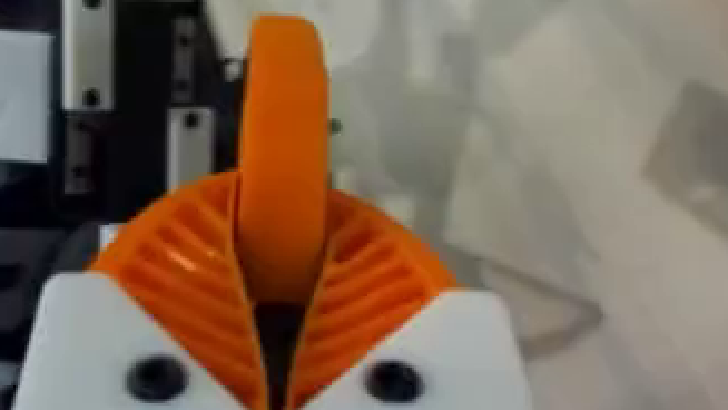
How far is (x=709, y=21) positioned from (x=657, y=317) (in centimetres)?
11.0

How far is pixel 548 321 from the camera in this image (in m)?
0.368

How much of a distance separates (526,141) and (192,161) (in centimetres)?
15.1

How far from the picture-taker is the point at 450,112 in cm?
42.3

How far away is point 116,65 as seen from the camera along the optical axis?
1.046ft

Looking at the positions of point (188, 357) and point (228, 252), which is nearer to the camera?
point (188, 357)

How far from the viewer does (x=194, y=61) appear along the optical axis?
0.333m

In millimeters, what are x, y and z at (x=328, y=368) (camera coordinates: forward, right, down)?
(160, -7, 32)

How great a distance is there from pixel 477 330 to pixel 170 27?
0.211 m

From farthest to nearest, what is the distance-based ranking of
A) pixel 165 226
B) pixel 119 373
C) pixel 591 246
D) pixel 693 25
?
1. pixel 591 246
2. pixel 693 25
3. pixel 165 226
4. pixel 119 373

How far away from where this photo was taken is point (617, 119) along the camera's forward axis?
1.118ft

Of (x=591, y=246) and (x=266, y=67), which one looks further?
(x=591, y=246)

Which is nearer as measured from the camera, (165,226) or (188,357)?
(188,357)

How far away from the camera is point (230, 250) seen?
17.3 cm

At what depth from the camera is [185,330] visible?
0.516 feet

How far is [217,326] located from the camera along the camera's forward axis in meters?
0.160

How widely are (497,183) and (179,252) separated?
24.8 cm

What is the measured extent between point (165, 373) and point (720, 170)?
0.758 ft

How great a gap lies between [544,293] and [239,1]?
373 millimetres

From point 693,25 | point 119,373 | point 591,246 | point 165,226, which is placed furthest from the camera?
point 591,246

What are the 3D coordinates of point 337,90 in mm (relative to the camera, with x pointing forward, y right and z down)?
(511, -17, -72)

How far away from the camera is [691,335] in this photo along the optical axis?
313 millimetres

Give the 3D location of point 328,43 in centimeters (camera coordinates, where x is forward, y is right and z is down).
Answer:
(52.0, -2.3, -10.4)
